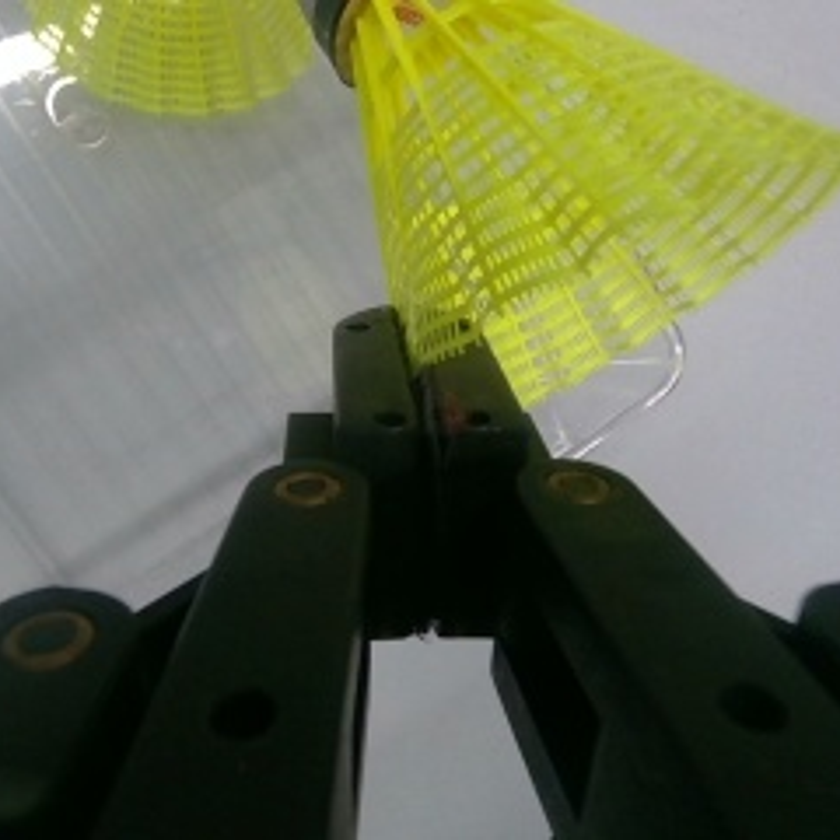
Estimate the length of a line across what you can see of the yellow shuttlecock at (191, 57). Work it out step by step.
Real size ≈ 6.7 cm
Endpoints: (57, 57), (309, 57)
Apparent size = 309 - 57 = 252 px
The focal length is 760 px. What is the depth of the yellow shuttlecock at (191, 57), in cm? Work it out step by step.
Distance from the camera = focal length × real size / apparent size = 760 × 6.7 / 252 = 20.2 cm
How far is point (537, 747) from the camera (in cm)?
7.9
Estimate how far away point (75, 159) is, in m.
0.203
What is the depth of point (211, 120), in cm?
21.1
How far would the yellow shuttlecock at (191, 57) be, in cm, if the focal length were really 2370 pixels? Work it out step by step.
Distance from the camera = focal length × real size / apparent size = 2370 × 6.7 / 252 = 63.0 cm
